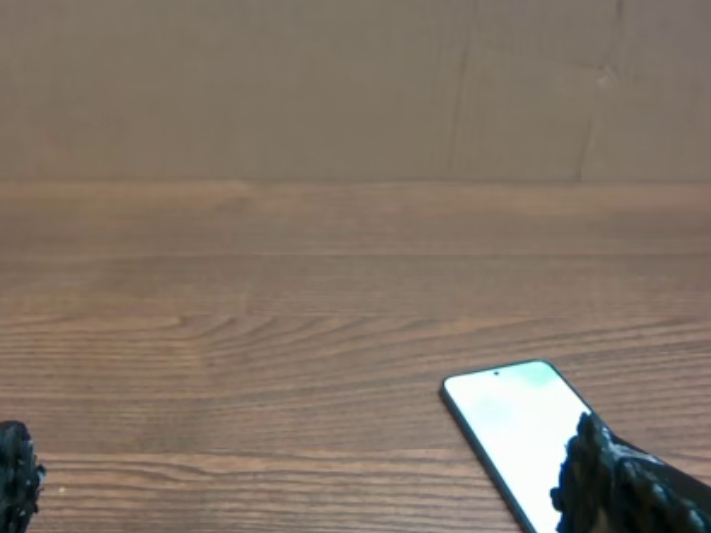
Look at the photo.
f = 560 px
Q: how far is it pixel 499,515 to the brown cardboard wall at 308,58
A: That's roughly 0.435 m.
Q: How far apart are pixel 465,414 and pixel 482,366 in real space, point to point?
A: About 0.057 m.
Q: As seen in the photo, which lies farther from the camera: pixel 482,366 or the brown cardboard wall at 308,58?
A: I'd go with the brown cardboard wall at 308,58.
Q: Report the depth value at pixel 505,429.
A: Its depth is about 0.313 m.
Q: Please tell me whether pixel 499,515 or pixel 291,69 is farther from the camera.
A: I think pixel 291,69.
Q: From where this photo was taken, how far away is pixel 455,65?
A: 0.561 m or so.
